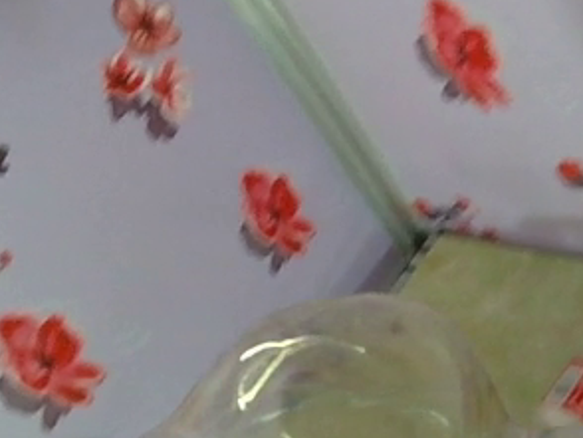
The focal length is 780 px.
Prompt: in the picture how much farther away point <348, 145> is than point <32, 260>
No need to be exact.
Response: The extra depth of point <348, 145> over point <32, 260> is 164 mm.

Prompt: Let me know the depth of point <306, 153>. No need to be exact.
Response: In this image, the depth of point <306, 153> is roughly 850 mm.

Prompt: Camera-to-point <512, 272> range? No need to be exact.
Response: The estimated depth of point <512, 272> from the camera is 777 mm.

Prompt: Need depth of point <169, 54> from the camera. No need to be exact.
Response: In camera coordinates, point <169, 54> has a depth of 742 mm.

